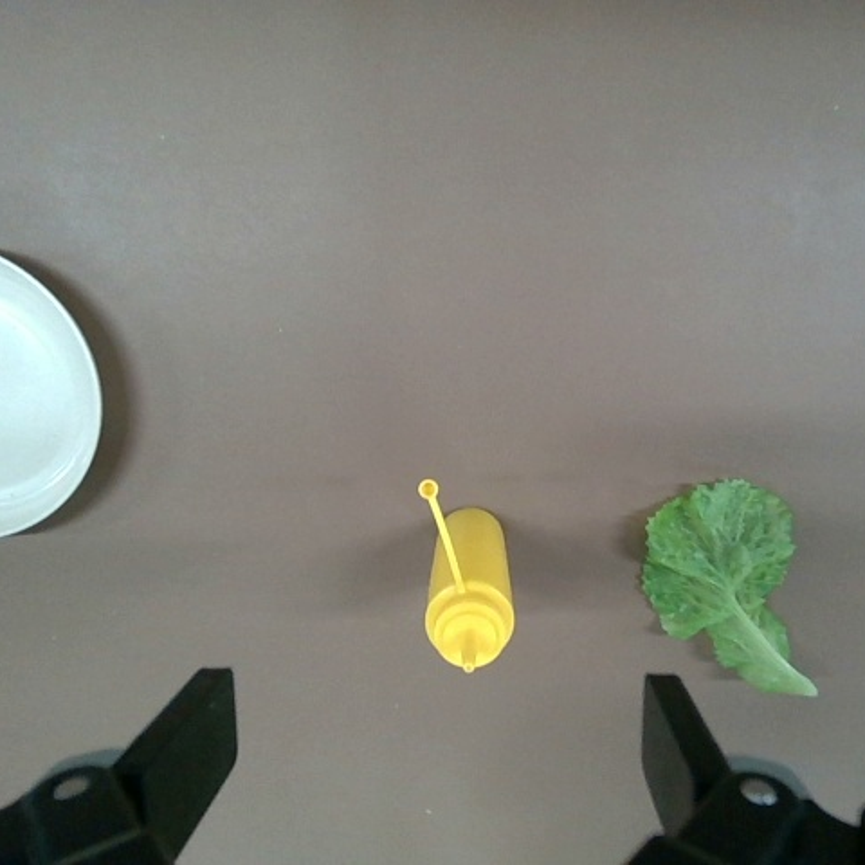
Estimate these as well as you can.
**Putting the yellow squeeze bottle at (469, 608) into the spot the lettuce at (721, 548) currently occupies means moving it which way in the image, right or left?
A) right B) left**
A)

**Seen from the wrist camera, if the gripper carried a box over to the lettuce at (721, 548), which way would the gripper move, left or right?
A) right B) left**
A)

